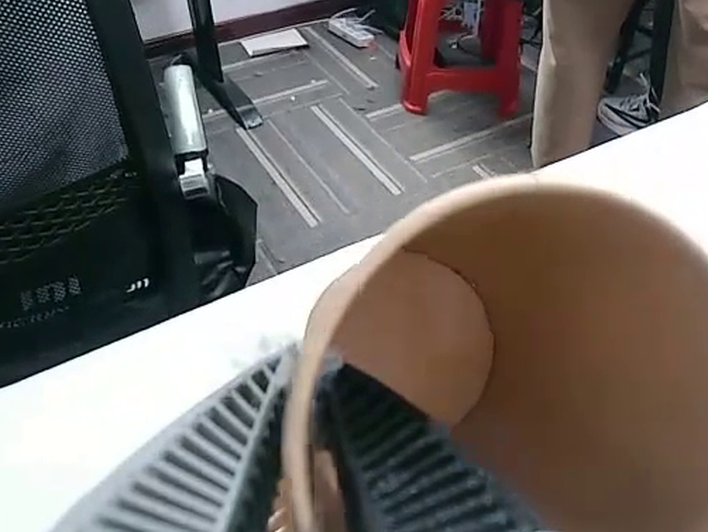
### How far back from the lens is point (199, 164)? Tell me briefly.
The depth of point (199, 164) is 0.713 m.

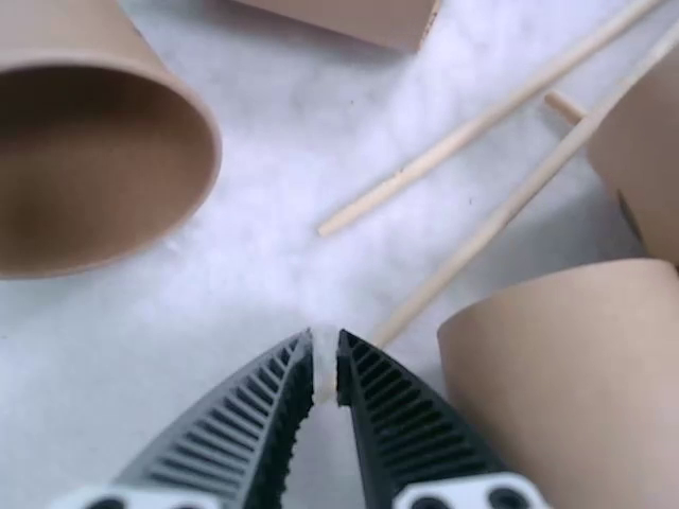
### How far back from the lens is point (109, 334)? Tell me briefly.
The depth of point (109, 334) is 0.149 m.

